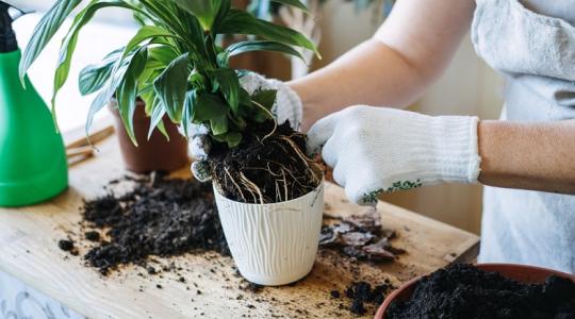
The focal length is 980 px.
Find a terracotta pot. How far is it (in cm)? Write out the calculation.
Location: (151, 147)
Edges: (109, 108), (183, 166)
Apparent size = sqrt((183 - 109)^2 + (166 - 108)^2) = 94 px
True size: about 13.2 cm
Depth = focal length * true size / apparent size = 980 * 13.2 / 94 = 137.6 cm
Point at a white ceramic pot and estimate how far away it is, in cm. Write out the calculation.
Location: (273, 236)
Edges: (226, 238), (318, 235)
Apparent size = sqrt((318 - 226)^2 + (238 - 235)^2) = 92 px
True size: about 10.2 cm
Depth = focal length * true size / apparent size = 980 * 10.2 / 92 = 108.7 cm
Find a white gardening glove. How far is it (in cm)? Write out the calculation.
Location: (395, 150)
Edges: (308, 150), (478, 154)
Apparent size = sqrt((478 - 308)^2 + (154 - 150)^2) = 170 px
True size: about 17.8 cm
Depth = focal length * true size / apparent size = 980 * 17.8 / 170 = 102.6 cm
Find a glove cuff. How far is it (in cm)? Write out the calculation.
Location: (455, 148)
Edges: (449, 116), (461, 182)
Apparent size = sqrt((461 - 449)^2 + (182 - 116)^2) = 67 px
True size: about 6.9 cm
Depth = focal length * true size / apparent size = 980 * 6.9 / 67 = 100.9 cm
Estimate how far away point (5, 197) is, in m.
1.294
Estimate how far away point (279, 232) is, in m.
1.074
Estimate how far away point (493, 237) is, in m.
1.244
